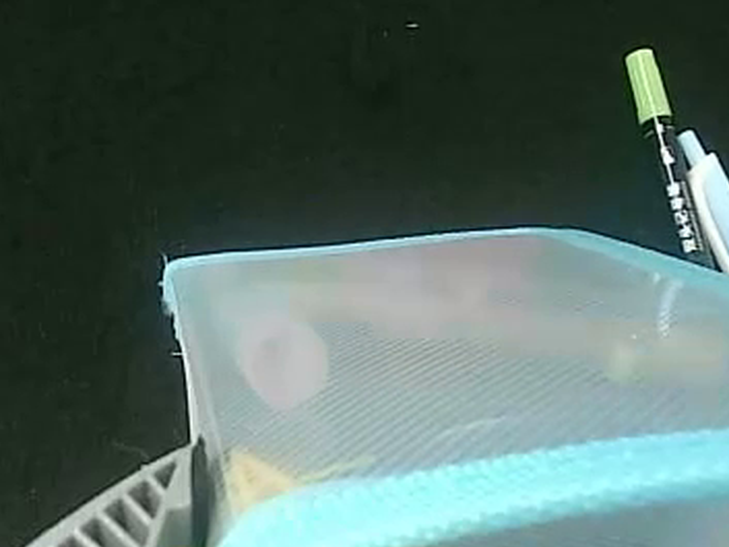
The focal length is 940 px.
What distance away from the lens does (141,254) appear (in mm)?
303

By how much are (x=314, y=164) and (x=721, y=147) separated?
0.137 meters

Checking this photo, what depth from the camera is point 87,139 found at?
1.027 feet

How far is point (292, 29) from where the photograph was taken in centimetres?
33.1

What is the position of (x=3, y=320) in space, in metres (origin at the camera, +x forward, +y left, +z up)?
(0.293, 0.115, -0.015)

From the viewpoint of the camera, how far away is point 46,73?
31.9 centimetres

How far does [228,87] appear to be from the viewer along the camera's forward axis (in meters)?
0.323

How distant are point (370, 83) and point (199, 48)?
0.060 metres

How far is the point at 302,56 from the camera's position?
1.077 feet

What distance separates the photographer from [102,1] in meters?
0.328

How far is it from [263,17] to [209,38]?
2.0 centimetres

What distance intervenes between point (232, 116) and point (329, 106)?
3.3cm

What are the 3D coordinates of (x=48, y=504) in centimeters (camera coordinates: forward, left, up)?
(27.5, 9.5, -7.0)

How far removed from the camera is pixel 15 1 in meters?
0.326

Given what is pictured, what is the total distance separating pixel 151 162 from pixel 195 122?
0.066 ft

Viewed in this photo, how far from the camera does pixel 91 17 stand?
32.6 centimetres

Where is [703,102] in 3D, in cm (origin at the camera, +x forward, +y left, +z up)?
(33.6, -11.5, 5.8)

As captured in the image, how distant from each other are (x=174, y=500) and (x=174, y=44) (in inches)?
9.19
